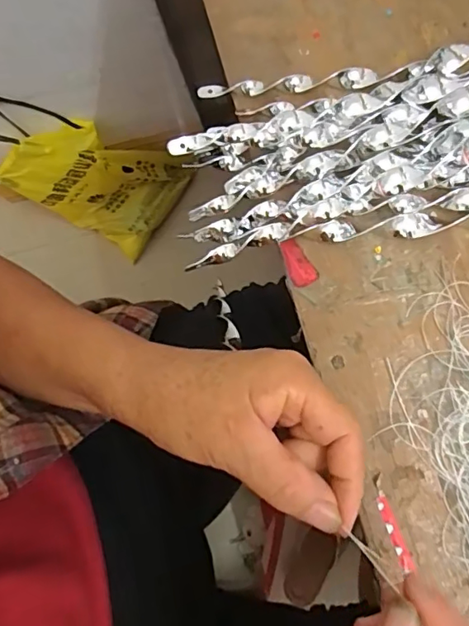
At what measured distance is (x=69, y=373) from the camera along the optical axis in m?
0.281

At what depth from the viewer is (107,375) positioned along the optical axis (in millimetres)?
269

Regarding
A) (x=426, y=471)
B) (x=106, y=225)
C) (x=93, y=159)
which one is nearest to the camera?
(x=426, y=471)

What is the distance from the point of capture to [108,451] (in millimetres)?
552

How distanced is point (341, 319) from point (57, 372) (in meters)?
0.174

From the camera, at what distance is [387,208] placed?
0.337 meters

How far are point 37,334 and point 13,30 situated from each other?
64.8 centimetres

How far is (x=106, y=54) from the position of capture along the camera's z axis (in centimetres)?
81.8

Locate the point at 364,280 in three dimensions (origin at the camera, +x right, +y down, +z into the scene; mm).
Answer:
(92, -25, 351)

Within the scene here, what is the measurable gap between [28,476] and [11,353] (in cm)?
6.3

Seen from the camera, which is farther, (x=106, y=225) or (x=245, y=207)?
(x=106, y=225)

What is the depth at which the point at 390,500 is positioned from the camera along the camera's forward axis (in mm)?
325

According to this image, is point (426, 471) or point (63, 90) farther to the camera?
point (63, 90)

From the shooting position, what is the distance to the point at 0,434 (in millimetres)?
280

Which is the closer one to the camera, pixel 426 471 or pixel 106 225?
pixel 426 471

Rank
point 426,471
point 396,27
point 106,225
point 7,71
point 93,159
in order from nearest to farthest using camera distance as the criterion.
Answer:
1. point 426,471
2. point 396,27
3. point 7,71
4. point 93,159
5. point 106,225

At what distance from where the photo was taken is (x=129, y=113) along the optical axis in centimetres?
96.2

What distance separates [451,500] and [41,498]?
231mm

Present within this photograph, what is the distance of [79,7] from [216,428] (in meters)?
0.716

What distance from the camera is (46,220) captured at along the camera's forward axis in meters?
1.189

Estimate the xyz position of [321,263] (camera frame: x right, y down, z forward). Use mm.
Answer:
(63, -37, 357)

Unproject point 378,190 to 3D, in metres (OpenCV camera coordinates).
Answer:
(0.098, -0.084, 0.330)

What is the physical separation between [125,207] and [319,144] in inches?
33.16
